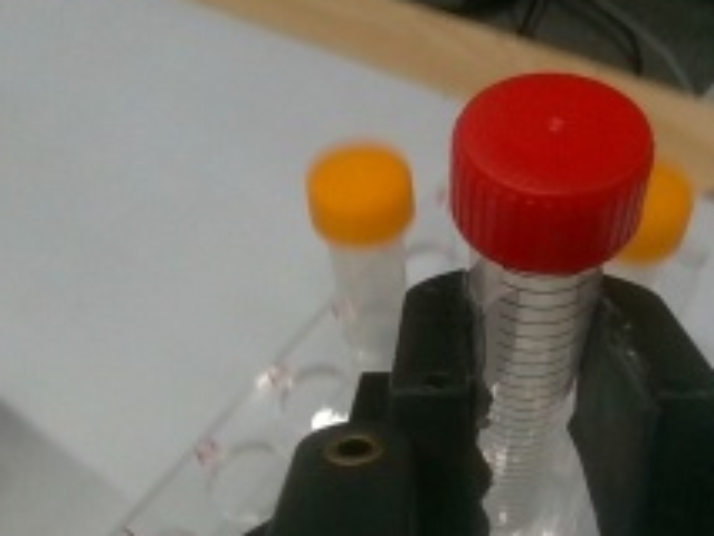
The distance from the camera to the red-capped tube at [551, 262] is 0.064 meters.
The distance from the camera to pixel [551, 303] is 0.077 meters.
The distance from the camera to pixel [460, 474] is 0.074 meters.
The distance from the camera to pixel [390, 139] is 0.350 meters.
